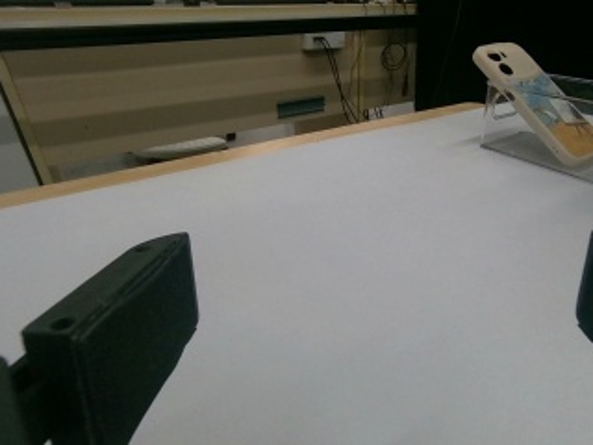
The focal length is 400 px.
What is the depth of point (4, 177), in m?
1.16
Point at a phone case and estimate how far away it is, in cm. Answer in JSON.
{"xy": [560, 125], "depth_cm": 41.3}
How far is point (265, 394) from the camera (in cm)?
18.0
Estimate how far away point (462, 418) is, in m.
0.17
